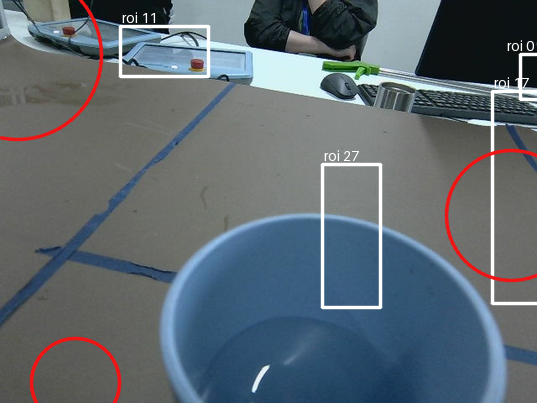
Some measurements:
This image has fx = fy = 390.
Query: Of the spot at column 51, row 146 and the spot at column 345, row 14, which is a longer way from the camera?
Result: The spot at column 345, row 14.
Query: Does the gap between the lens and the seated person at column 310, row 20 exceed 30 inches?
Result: Yep.
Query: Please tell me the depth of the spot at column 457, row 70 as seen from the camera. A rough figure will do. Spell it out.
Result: Twenty-four inches.
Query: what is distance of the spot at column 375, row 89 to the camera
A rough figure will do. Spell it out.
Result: Thirty-six inches.
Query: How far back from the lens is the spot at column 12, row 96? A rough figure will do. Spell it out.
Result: Eighteen inches.
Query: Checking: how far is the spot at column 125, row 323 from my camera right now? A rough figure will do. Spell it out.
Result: Nine inches.
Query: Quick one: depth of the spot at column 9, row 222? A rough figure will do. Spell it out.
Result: Eleven inches.
